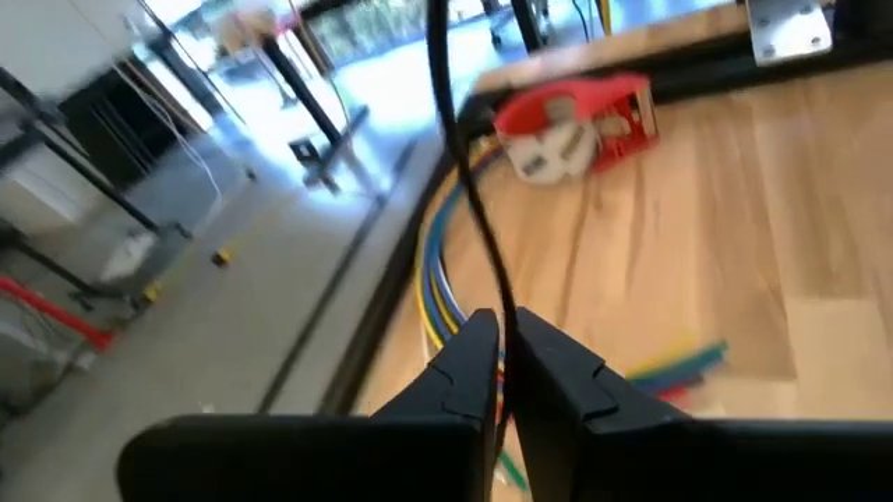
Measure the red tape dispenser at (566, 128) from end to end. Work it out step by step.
True span ≈ 12.9 cm
Edge pixels: (502, 144), (652, 108)
Apparent span = √((652 - 502)² + (144 - 108)²) = 154 px
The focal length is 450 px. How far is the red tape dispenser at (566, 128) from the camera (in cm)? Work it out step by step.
Depth = focal length · true span / apparent span = 450 · 12.9 / 154 = 37.7 cm
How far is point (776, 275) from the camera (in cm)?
27.1
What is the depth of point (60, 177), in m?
3.669
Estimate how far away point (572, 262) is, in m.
0.346
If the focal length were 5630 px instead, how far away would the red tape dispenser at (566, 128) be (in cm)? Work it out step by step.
Depth = focal length · true span / apparent span = 5630 · 12.9 / 154 = 471.6 cm
